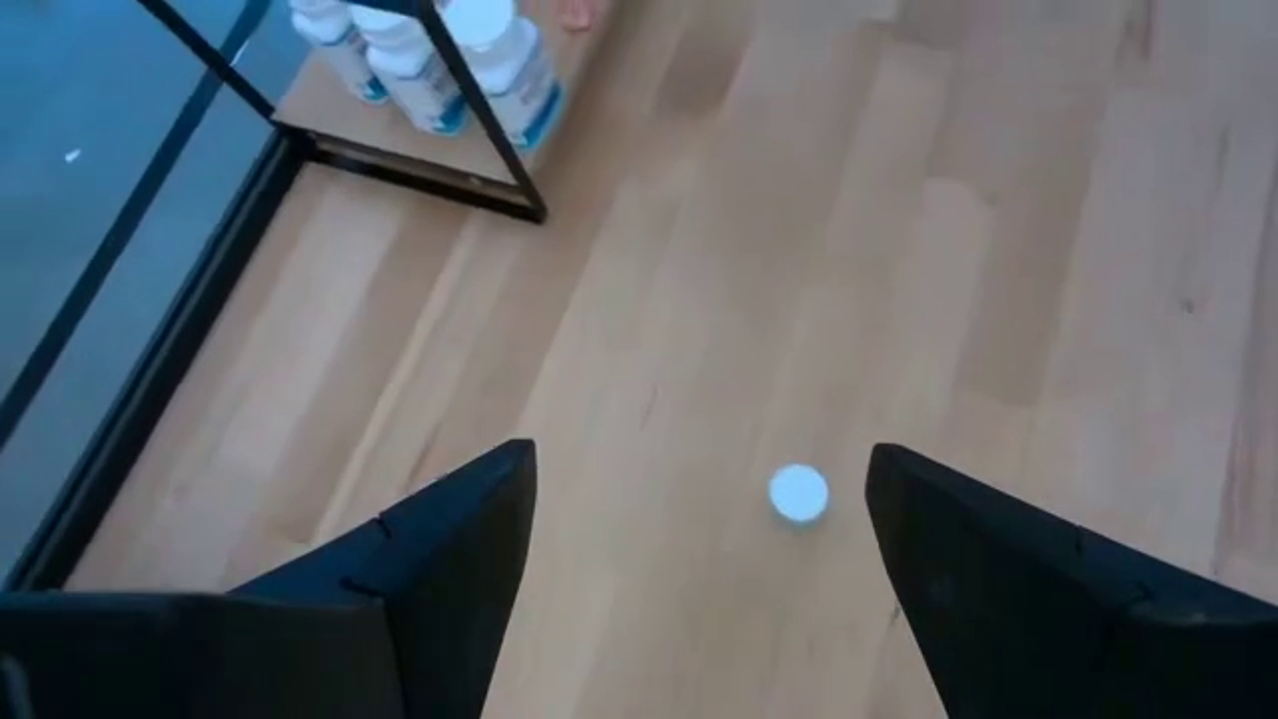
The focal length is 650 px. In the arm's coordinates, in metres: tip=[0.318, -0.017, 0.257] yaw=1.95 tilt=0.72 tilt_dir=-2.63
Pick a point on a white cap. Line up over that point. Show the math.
White cap: at (801, 492)
Where the gripper would land: (718, 573)
Offset right in the image ≈ 0.041 m
Offset up in the image ≈ 0.033 m
Image right, in the arm's axes = (cos(yaw), sin(yaw)) = (cos(1.95), sin(1.95)) = (-0.370, 0.929)
Image up, in the arm's axes = (-sin(yaw), cos(yaw)) = (-0.929, -0.370)
Move = offset right × image right + offset up × image up = 0.041 × (-0.370, 0.929) + 0.033 × (-0.929, -0.370) = (-0.046, 0.026) m
Goal = tip + move = (0.318, -0.017) + (-0.046, 0.026) = (0.272, 0.009) m
Distance to move = √((-0.046)² + 0.026²) = 0.053 m
Lined up before moving (within 0.02 m)? 0.053 ≥ 0.02, so no
